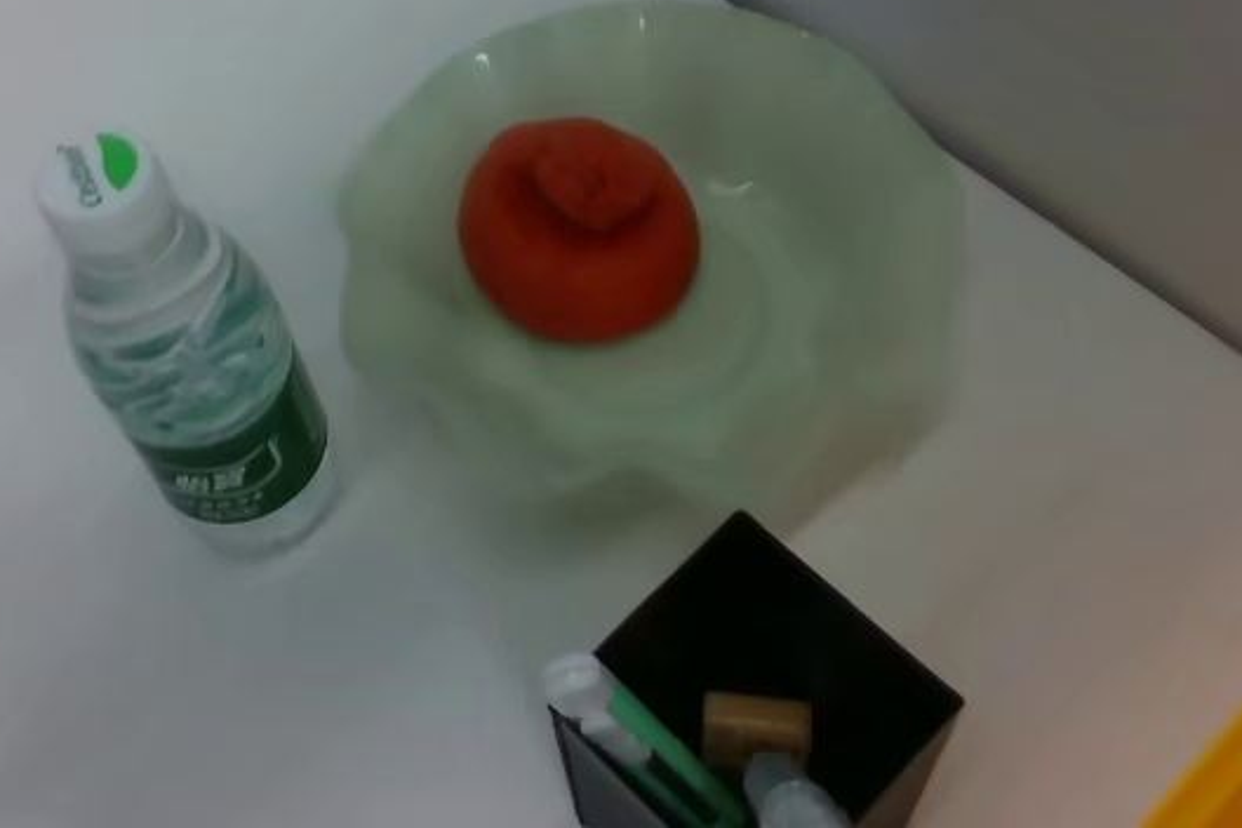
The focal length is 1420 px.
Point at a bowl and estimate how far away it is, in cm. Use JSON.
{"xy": [833, 288], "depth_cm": 53.1}
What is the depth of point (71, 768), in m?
0.464
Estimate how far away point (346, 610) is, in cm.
48.7
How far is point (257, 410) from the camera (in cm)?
43.6
